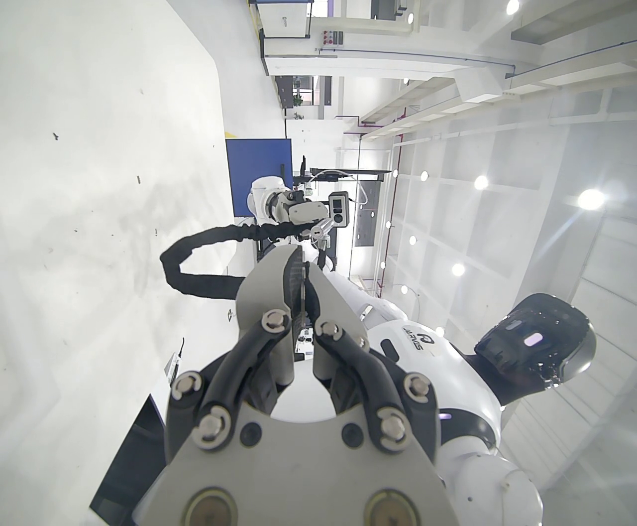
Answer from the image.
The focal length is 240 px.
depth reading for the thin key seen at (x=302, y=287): 12.5 cm
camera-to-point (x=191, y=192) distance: 50.6 cm
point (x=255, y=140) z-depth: 122.5 cm
